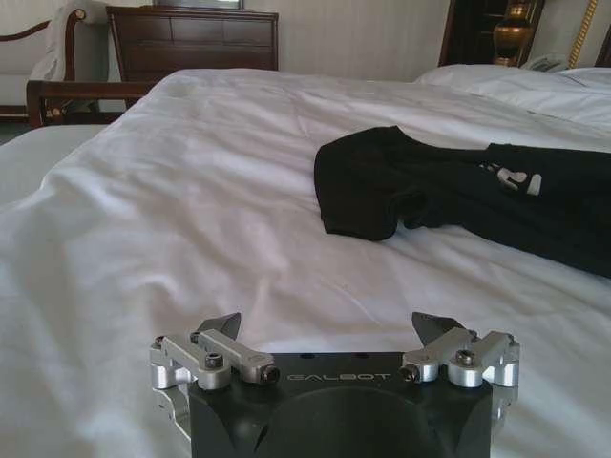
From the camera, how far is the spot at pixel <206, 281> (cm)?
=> Approximately 29.9cm
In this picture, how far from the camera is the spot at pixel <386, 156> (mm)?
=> Approximately 524mm
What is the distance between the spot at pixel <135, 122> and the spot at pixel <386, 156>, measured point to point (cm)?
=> Approximately 52.6cm
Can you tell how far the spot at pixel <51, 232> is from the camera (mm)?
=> Approximately 348mm
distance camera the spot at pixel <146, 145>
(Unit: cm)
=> Approximately 58.8cm
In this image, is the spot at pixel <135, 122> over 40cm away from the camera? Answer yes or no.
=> Yes
